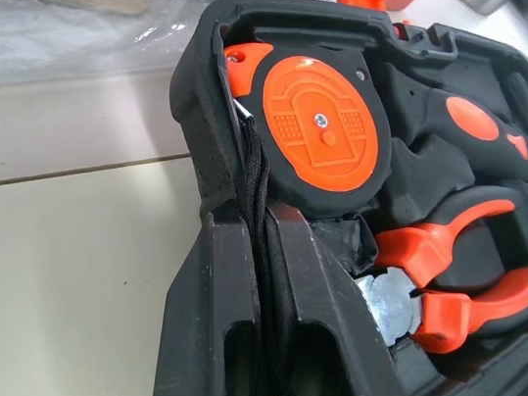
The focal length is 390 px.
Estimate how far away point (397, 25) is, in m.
0.169
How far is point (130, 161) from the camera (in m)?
0.141
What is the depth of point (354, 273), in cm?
11.8
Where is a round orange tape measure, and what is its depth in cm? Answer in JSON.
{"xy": [316, 115], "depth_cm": 11.9}
